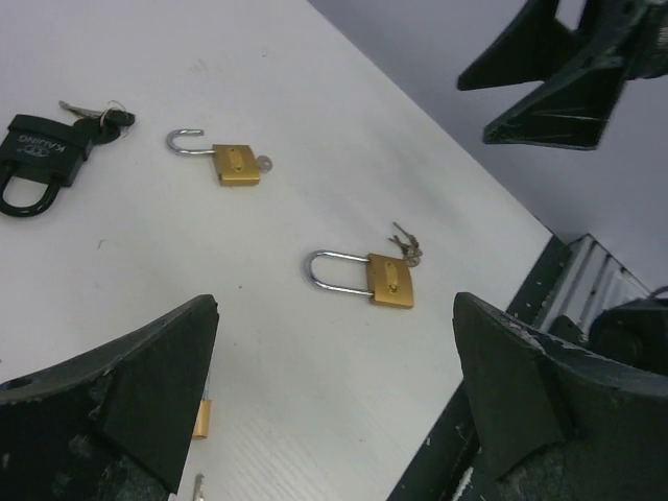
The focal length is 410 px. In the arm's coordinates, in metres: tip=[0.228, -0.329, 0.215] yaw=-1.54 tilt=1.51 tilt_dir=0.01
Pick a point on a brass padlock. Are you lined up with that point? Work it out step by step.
Brass padlock: at (237, 166)
Going straight down, the gripper lands at: (230, 425)
Error right in the picture ≈ -0.035 m
Error up in the picture ≈ 0.239 m
Picture right, in the arm's axes = (cos(yaw), sin(yaw)) = (cos(-1.54), sin(-1.54)) = (0.031, -1.000)
Picture up, in the arm's axes = (-sin(yaw), cos(yaw)) = (1.000, 0.031)
Move = error right * picture right + error up * picture up = -0.035 * (0.031, -1.000) + 0.239 * (1.000, 0.031) = (0.238, 0.042) m
Goal = tip + move = (0.228, -0.329) + (0.238, 0.042) = (0.466, -0.287) m
Length of the move = sqrt(0.238^2 + 0.042^2) = 0.242 m
Lined up (within 0.02 m)? 0.242 >= 0.02, so no
